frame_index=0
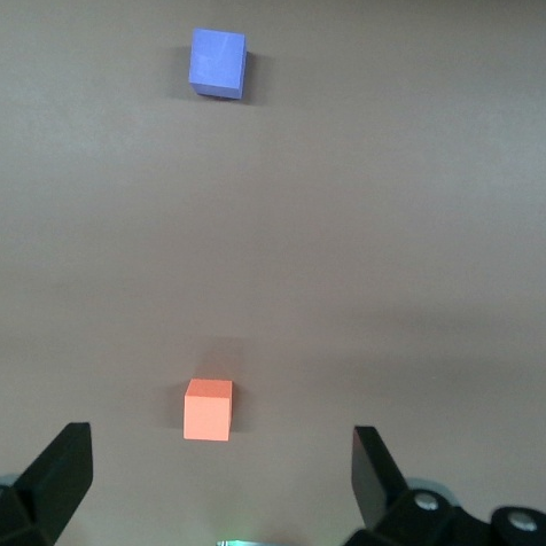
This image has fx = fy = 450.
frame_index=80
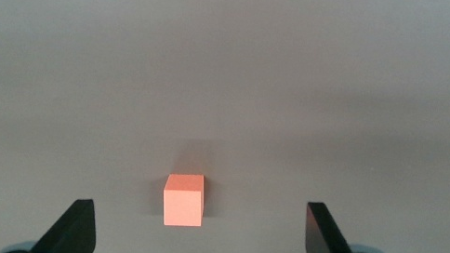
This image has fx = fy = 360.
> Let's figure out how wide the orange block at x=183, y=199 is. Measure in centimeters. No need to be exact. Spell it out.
seven centimetres
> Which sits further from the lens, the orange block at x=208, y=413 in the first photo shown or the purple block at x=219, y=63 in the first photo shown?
the orange block
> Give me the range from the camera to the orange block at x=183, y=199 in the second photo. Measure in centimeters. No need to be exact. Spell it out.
fifty-eight centimetres
